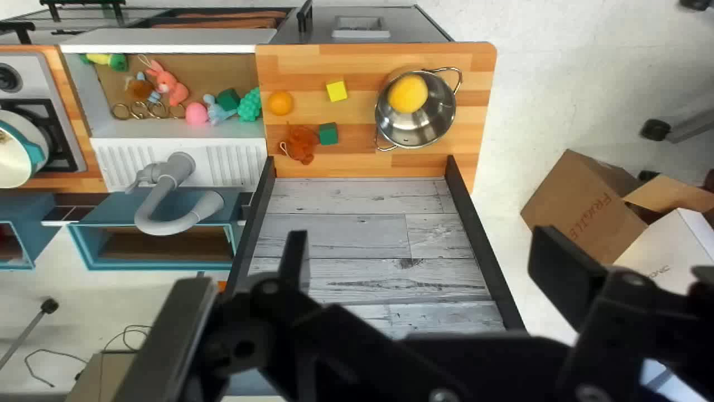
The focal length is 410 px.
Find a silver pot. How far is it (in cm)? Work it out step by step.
Pixel: (441, 120)
Endpoints: (374, 112), (456, 106)
Apparent span = √((456 − 374)² + (112 − 106)²) = 82 px
Real span ≈ 13.5 cm
Distance = focal length × real span ÷ apparent span = 410 × 13.5 ÷ 82 = 67.5 cm
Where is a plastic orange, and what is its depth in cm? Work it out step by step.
Pixel: (280, 103)
Endpoints: (266, 103), (294, 103)
Apparent span = 294 − 266 = 28 px
Real span ≈ 4.8 cm
Distance = focal length × real span ÷ apparent span = 410 × 4.8 ÷ 28 = 70.3 cm
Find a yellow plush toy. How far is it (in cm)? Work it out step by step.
Pixel: (408, 93)
Endpoints: (392, 107), (424, 82)
Apparent span = √((424 − 392)² + (107 − 82)²) = 41 px
Real span ≈ 6.5 cm
Distance = focal length × real span ÷ apparent span = 410 × 6.5 ÷ 41 = 65.0 cm
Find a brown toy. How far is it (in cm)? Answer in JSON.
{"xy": [301, 143], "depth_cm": 71.9}
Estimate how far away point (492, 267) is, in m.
0.517
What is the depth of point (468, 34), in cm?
113.2
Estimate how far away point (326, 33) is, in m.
0.770
